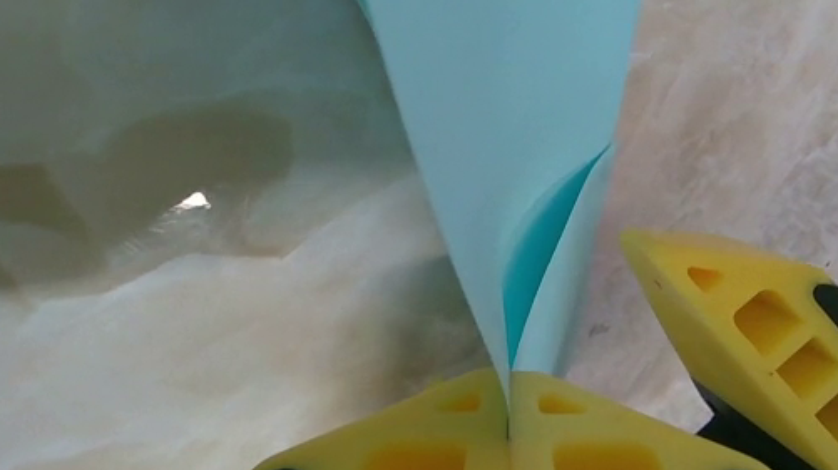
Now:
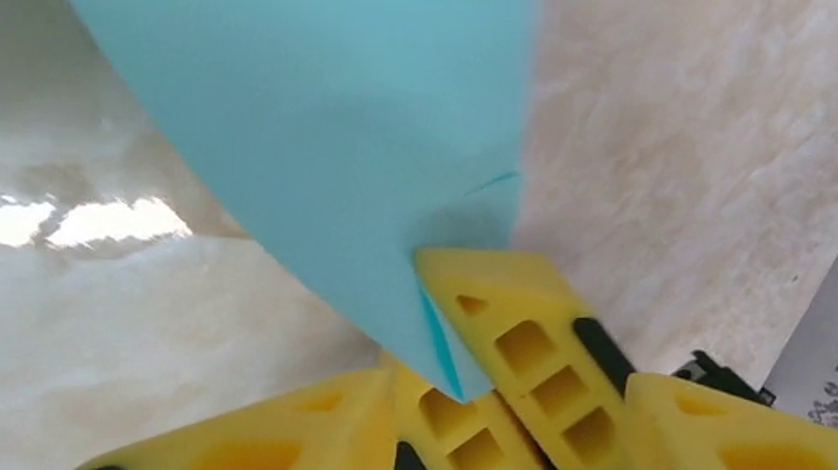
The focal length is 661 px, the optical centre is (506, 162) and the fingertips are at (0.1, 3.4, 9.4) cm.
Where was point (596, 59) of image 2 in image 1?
[683, 23]
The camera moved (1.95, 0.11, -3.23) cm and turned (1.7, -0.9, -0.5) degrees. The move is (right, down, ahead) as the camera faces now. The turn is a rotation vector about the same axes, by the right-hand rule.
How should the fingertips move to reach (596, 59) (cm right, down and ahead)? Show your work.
Match in image 1: (683, 23)
Lens distortion: small
Without the rotation = (683, 23) rotated by (-1.7, 0.9, 0.5) degrees = (694, 44)
Shift in x = 694 - 596 = 98 px
Pixels from centre = 694 - 506 = 188 px
Depth = (focal length * move right - pixels from centre * move ahead) / shift = (661 * 1.95 - 188 * (-3.23)) / 98 = (1288.95 - (-607.24)) / 98 = 1896.19 / 98 = 19.3 cm
Right of the camera = (x - centre x) * depth / focal length = (596 - 506) * 19.3 / 661 = 2.6 cm
Down from the camera = (y - centre y) * depth / focal length = (59 - 162) * 19.3 / 661 = -3.0 cm
Offset = (right, down, depth) - fingertips = (2.6, -3.0, 19.3) - (0.1, 3.4, 9.4) = (2.5, -6.4, 9.9) cm
Between the fingers? no
